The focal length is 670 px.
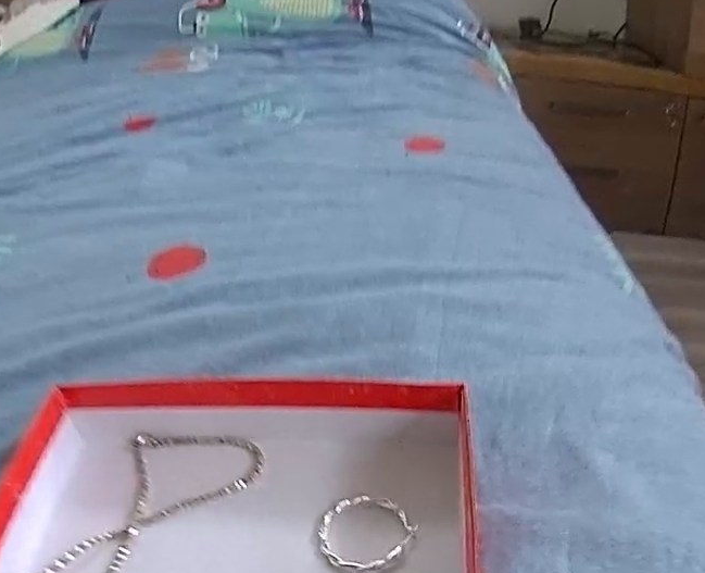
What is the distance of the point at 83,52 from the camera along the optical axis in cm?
125.4

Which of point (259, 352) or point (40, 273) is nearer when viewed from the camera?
point (259, 352)

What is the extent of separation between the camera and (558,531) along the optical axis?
0.875ft

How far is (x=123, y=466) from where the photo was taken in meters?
0.313

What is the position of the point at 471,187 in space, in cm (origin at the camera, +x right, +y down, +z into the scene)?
(10.6, -9.2, 59.7)

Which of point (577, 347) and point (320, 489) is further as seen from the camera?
point (577, 347)

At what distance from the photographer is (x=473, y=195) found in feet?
1.910

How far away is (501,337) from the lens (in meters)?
0.387

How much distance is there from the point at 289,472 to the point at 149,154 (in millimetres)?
501

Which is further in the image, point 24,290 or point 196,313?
point 24,290

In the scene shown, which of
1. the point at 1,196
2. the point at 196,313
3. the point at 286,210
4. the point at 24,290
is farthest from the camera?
the point at 1,196

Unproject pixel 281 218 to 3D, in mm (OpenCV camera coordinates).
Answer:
(-56, -56, 542)

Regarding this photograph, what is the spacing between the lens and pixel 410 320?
39.9cm

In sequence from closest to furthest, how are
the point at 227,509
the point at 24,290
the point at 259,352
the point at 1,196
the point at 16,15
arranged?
the point at 227,509
the point at 259,352
the point at 24,290
the point at 1,196
the point at 16,15

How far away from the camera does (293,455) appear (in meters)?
0.311

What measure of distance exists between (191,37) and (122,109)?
430 millimetres

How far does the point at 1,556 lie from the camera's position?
0.815ft

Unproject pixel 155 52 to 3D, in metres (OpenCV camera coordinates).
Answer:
(-0.350, -0.455, 1.173)

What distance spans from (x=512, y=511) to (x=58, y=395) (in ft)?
0.746

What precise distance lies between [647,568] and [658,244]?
145.1cm

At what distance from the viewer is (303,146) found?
0.692 metres

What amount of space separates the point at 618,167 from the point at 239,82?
961mm

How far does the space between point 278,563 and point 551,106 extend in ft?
4.509
